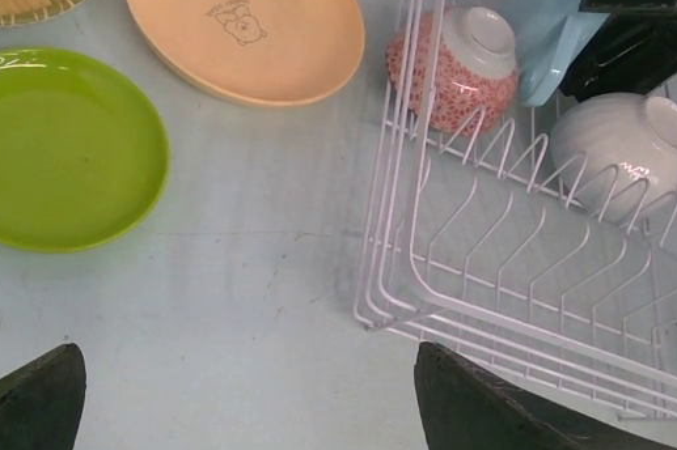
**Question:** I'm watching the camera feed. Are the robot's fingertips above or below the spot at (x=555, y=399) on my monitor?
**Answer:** Above

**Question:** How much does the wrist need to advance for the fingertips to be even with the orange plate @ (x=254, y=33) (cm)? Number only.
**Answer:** 37.4

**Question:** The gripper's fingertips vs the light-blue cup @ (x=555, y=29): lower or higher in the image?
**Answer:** Lower

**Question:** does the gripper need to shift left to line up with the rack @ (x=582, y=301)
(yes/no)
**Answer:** No

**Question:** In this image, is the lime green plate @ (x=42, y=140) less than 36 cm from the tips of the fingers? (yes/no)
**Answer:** Yes

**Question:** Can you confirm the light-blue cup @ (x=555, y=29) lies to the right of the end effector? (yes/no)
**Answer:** Yes

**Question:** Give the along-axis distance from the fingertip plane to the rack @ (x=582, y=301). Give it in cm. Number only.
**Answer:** 21.3

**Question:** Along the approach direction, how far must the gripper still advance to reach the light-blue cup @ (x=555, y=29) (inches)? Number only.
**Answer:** 14.3

